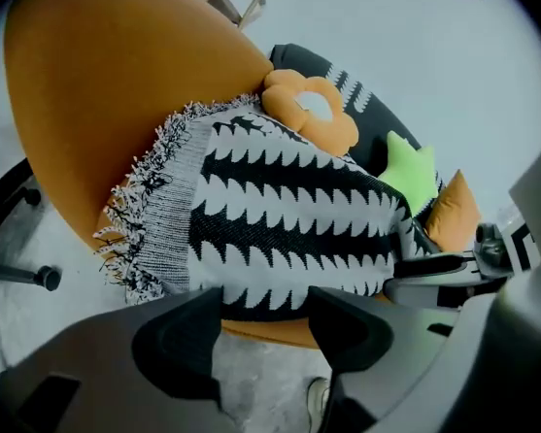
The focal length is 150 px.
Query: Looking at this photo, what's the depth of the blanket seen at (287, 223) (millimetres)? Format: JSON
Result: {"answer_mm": 113}
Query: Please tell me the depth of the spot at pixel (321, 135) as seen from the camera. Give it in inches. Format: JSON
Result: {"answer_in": 12.5}
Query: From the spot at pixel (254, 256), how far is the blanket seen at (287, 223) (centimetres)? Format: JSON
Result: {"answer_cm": 3.5}
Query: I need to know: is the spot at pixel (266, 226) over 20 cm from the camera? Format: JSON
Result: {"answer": false}
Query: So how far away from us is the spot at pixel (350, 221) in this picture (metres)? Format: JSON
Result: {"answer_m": 0.118}
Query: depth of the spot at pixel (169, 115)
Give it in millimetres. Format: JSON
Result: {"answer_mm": 120}
